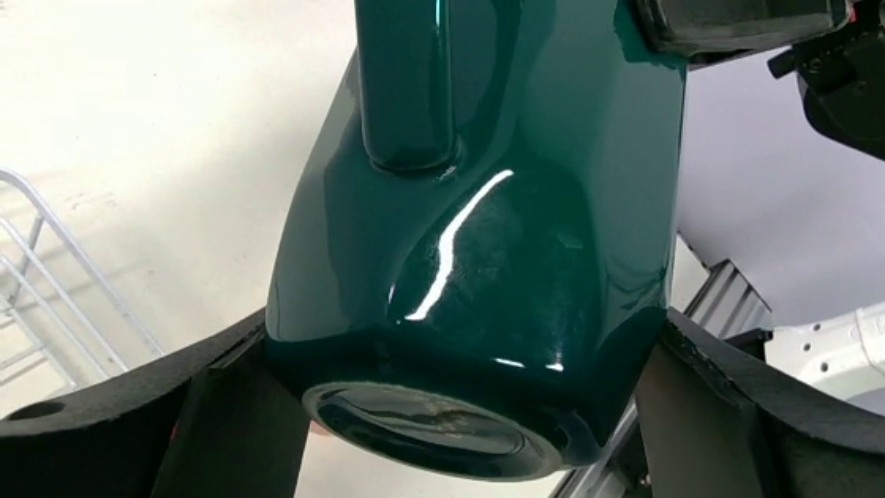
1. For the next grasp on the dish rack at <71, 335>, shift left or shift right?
left
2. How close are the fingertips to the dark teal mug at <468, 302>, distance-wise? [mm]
53 mm
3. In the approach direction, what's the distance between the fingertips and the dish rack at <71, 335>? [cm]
10.5 cm
